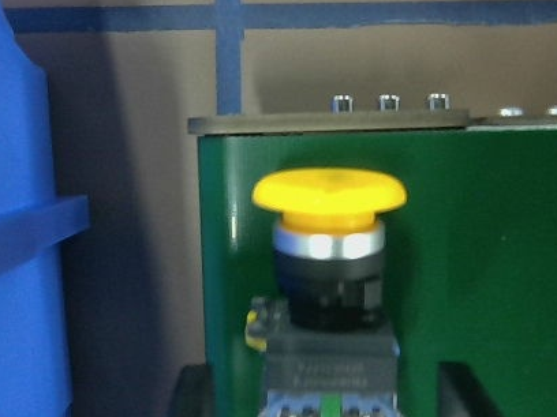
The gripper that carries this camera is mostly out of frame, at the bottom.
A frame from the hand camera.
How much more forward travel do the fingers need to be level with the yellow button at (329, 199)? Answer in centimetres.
1.1 centimetres
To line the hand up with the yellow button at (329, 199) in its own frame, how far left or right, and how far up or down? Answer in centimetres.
Right: 0.2 centimetres and up: 4.9 centimetres
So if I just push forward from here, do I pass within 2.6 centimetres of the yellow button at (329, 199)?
Nope
